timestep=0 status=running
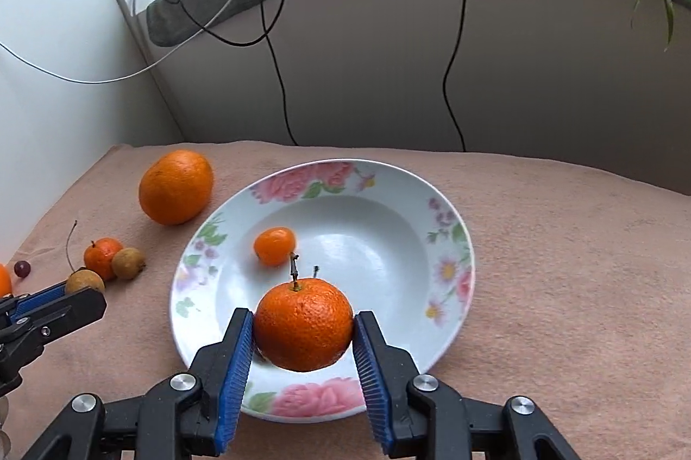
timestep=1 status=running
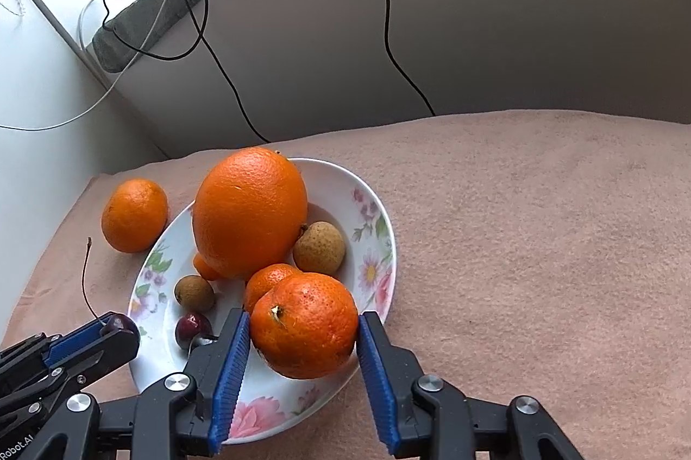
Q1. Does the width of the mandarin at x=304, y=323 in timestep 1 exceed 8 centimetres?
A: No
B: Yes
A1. A

